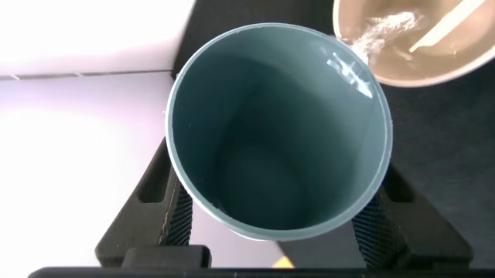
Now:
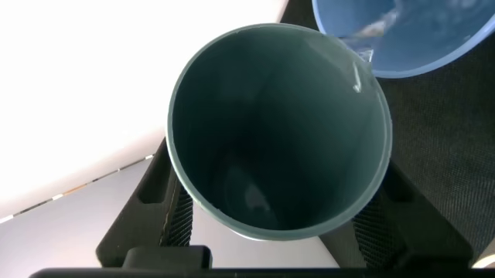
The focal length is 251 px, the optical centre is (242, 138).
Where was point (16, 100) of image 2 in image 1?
out of view
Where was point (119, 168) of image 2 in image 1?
[20, 78]
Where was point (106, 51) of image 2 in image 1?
out of view
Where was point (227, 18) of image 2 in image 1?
out of view
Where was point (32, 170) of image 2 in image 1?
out of view
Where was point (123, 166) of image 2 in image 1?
[26, 77]
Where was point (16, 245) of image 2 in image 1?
out of view
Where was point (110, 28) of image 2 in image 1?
out of view
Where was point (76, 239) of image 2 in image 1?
out of view
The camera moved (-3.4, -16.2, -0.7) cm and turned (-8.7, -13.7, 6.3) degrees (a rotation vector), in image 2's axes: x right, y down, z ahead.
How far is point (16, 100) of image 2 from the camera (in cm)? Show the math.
Same point in image 1: out of view, so can't triangulate
Depth ≈ 24.9 cm
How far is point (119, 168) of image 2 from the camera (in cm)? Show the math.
Same point in image 1: (20, 78)
Lens distortion: small
With the camera's turn undone = (20, 78) rotated by (8.7, 13.7, -6.3) degrees = (98, 68)
Shift in y = 68 - 168 = -100 px
Pixels from centre = 68 - 138 = -70 px
Depth = (focal length · move down - pixels from centre · move ahead) / shift = (251 · (-16.2) - (-70) · (-0.7)) / (-100) = (-4066.2 - 49) / (-100) = -4115.2 / (-100) = 41.2 cm
